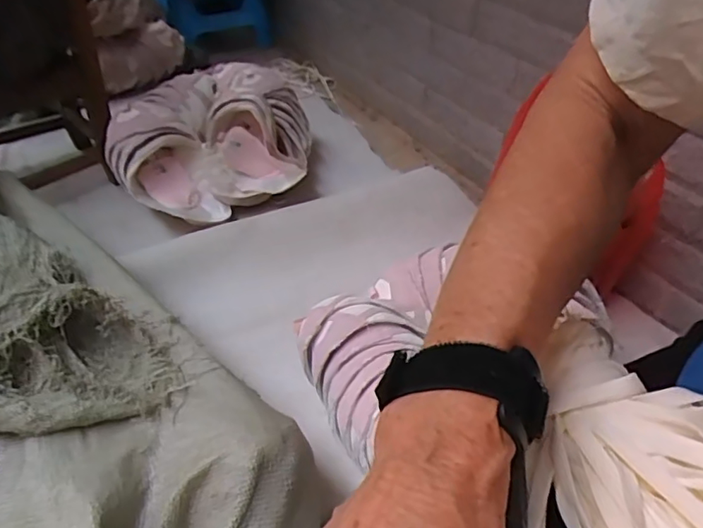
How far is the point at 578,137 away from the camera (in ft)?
0.841

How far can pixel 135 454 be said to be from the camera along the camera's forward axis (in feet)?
1.640

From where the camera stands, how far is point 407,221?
1.112m

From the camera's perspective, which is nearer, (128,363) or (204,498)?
(204,498)

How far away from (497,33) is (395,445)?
2.940 feet

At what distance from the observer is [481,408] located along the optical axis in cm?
19.7

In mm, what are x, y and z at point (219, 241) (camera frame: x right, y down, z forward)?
(-229, -39, 969)

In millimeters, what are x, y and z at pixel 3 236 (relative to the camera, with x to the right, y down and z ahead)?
(-422, -33, 678)

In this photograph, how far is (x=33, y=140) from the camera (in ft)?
4.354

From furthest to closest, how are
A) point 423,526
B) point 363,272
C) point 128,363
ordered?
1. point 363,272
2. point 128,363
3. point 423,526

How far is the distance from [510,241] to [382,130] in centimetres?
119.9

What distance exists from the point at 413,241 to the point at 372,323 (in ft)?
1.504

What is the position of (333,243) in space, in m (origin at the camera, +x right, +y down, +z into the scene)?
(-0.034, -0.038, 1.067)

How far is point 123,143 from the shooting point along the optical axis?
1.026 metres

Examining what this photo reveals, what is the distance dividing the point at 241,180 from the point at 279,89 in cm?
26.7

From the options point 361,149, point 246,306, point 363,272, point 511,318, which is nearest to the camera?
point 511,318

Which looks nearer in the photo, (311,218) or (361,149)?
(311,218)

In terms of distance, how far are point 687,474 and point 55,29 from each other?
1.158 m

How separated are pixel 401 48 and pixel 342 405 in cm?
93.4

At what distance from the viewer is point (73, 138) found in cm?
137.8

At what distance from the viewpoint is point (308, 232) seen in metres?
1.051

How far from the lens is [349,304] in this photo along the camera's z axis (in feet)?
2.326

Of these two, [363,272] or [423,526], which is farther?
[363,272]
